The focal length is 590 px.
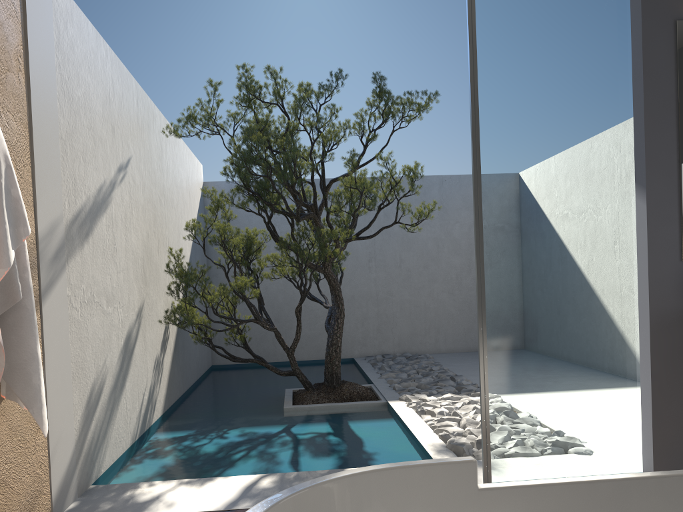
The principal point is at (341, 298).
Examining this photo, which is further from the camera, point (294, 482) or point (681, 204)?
point (294, 482)

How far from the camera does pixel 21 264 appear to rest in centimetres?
253

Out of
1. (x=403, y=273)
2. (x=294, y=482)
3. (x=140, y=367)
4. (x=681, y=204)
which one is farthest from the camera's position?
(x=403, y=273)

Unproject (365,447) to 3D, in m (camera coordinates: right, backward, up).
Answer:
(0.18, -4.36, -1.10)

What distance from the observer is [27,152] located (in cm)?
293

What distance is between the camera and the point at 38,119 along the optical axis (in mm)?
3059

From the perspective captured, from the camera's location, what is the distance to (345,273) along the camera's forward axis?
29.6 ft

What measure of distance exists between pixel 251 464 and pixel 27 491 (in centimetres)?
156

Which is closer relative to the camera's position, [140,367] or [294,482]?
[294,482]

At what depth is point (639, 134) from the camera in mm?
3169

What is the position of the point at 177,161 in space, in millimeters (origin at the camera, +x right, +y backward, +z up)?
(-1906, -6869, 1597)

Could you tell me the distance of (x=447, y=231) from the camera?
9.12 meters

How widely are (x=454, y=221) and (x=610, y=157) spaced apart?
591 cm

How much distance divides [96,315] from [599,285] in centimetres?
307

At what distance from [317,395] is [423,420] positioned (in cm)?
139

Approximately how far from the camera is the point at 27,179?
9.56 feet

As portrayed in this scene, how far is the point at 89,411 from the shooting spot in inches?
143

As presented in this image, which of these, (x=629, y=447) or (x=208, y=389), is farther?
(x=208, y=389)

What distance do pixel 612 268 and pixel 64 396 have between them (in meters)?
3.10

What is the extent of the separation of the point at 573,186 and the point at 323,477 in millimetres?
2461

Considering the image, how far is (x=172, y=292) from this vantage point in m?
5.10

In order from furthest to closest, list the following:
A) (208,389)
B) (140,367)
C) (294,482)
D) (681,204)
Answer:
(208,389), (140,367), (294,482), (681,204)

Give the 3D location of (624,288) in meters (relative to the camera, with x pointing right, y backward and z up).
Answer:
(1.56, -3.26, 0.06)
